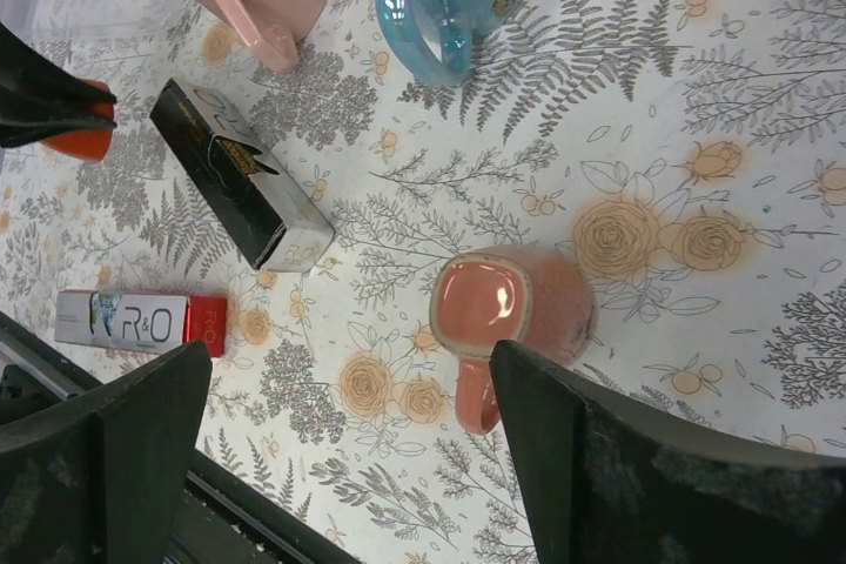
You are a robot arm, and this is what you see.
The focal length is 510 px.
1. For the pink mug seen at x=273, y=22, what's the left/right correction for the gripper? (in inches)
left: 2.2 inches
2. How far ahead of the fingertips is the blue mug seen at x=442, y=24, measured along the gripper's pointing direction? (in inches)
~8.6 inches
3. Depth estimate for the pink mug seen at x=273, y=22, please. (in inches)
~14.0 inches
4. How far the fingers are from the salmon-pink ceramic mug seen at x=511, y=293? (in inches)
~3.3 inches
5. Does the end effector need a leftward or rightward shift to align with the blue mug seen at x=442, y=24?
right
